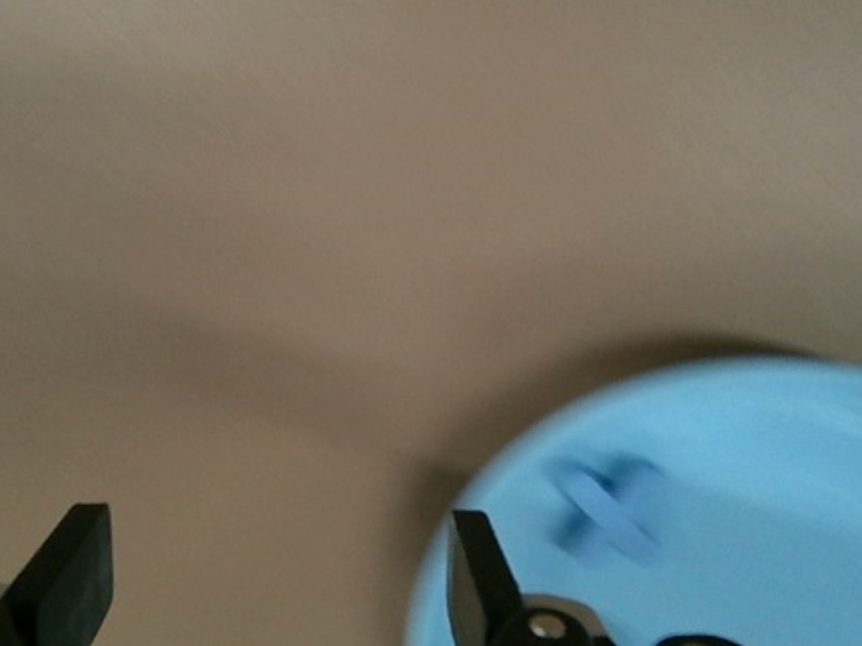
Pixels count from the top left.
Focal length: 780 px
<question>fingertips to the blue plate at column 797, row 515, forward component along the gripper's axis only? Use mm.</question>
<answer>65 mm</answer>
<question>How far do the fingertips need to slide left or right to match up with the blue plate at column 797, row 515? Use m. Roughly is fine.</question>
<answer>0.15 m right</answer>
